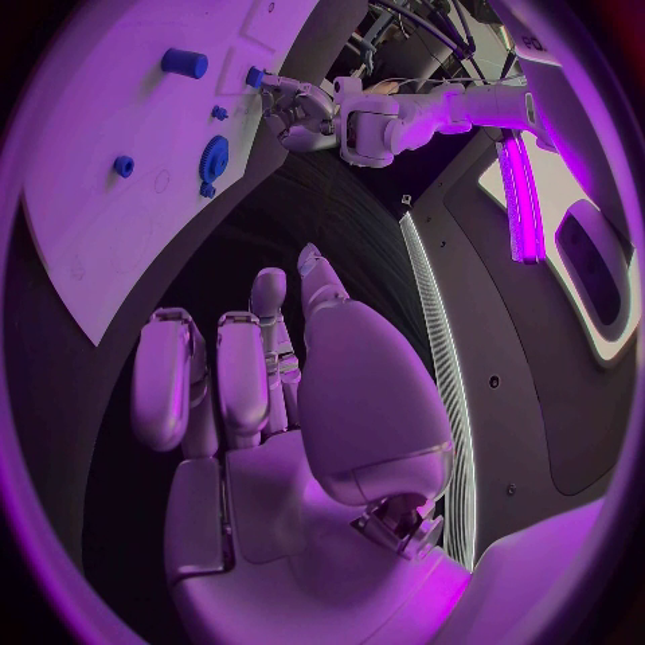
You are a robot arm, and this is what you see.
Can you tell how far the spot at [313, 180] is from the camera? [feet] No need to be exact. -> 5
distance from camera to the spot at [348, 234]? [feet] No need to be exact. -> 4
Based on this photo, what's the distance between the spot at [313, 180] and the spot at [468, 285]? [feet] No need to be exact. -> 5
Compared with the spot at [352, 184], is the spot at [198, 152] closer to the camera? -> Yep.
Range to the spot at [468, 285]? [feet] No need to be exact. -> 4
Let me know the depth of the spot at [475, 276]. [feet] No need to be exact. -> 4
